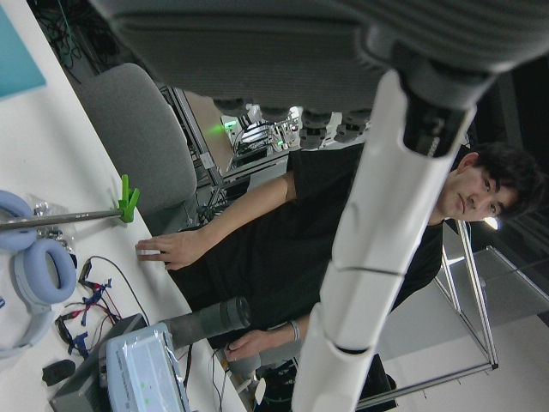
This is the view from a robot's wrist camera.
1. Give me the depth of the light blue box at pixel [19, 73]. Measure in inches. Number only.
28.2
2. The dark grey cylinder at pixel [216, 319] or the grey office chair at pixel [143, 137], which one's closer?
dark grey cylinder
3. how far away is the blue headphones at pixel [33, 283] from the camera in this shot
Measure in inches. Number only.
21.7
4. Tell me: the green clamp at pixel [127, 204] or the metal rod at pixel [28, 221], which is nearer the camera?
metal rod
